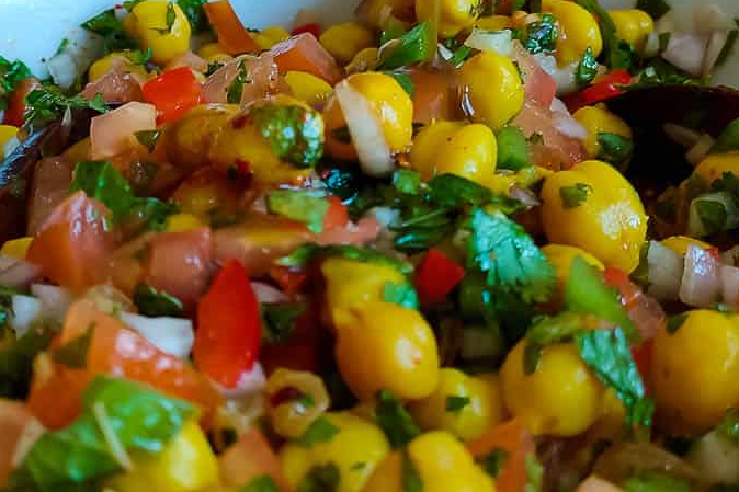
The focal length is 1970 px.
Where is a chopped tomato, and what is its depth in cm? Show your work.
Location: (109, 363)
Endpoints: (36, 375), (194, 369)
Size in the image = √((194 − 36)² + (375 − 369)²) = 158 px
True size ≈ 1.1 cm
Depth = focal length × true size / size in the image = 1970 × 1.1 / 158 = 13.7 cm
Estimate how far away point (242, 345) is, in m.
0.148
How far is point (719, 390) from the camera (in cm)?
15.3
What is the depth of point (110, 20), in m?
0.203
